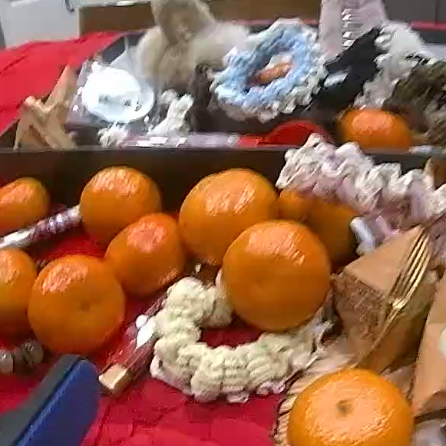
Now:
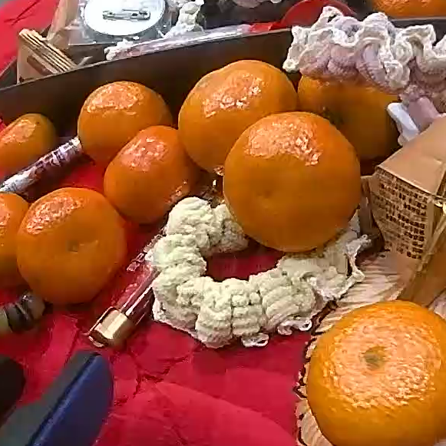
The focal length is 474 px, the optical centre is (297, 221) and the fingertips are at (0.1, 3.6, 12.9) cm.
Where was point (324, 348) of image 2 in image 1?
[304, 400]
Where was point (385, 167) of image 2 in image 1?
[350, 270]
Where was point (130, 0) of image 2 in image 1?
[125, 88]
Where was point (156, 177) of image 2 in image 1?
[157, 258]
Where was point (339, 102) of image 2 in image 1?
[314, 214]
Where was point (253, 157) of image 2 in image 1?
[252, 254]
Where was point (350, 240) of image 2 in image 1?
[316, 324]
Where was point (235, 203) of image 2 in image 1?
[233, 288]
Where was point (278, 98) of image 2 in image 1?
[266, 206]
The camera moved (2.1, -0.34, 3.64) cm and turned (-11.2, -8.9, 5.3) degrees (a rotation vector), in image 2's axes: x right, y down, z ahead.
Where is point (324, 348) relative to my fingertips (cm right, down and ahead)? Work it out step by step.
Same point in image 1: (304, 400)
Lens distortion: large, but it has little effect on this depth
With the camera's turn undone = (304, 400) rotated by (11.2, 8.9, -5.3) degrees = (388, 298)
Disparity in x = 388 − 324 = 64 px
Pixels from centre = 388 − 297 = 91 px
Depth = (focal length × move right − pixels from centre × move ahead) ÷ disparity = (474 × 2.1 − 91 × 3.64) ÷ 64 = (995.4 − 331.24) ÷ 64 = 664.16 ÷ 64 = 10.4 cm
Right of the camera = (x − centre x) × depth ÷ focal length = (324 − 297) × 10.4 ÷ 474 = 0.6 cm
Down from the camera = (y − centre y) × depth ÷ focal length = (348 − 221) × 10.4 ÷ 474 = 2.8 cm
From the fingertips = (right, down, depth) − fingertips = (0.6, 2.8, 10.4) − (0.1, 3.6, 12.9) = (0.5, -0.8, -2.5) cm
If I closed now, would that point be between the fingertips? maybe
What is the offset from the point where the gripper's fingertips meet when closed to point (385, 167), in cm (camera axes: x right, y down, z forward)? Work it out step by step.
Same point in image 1: (350, 270)
Lens distortion: small
With the camera's turn undone = (350, 270) rotated by (11.2, 8.9, -5.3) degrees = (427, 168)
Disparity in x = 427 − 385 = 42 px
Pixels from centre = 427 − 297 = 130 px
Depth = (focal length × move right − pixels from centre × move ahead) ÷ disparity = (474 × 2.1 − 130 × 3.64) ÷ 42 = (995.4 − 473.2) ÷ 42 = 522.2 ÷ 42 = 12.4 cm
Right of the camera = (x − centre x) × depth ÷ focal length = (385 − 297) × 12.4 ÷ 474 = 2.3 cm
Down from the camera = (y − centre y) × depth ÷ focal length = (167 − 221) × 12.4 ÷ 474 = -1.4 cm
From the fingertips = (right, down, depth) − fingertips = (2.3, -1.4, 12.4) − (0.1, 3.6, 12.9) = (2.2, -5.0, -0.5) cm
If I closed now, would that point be between the fingertips? no
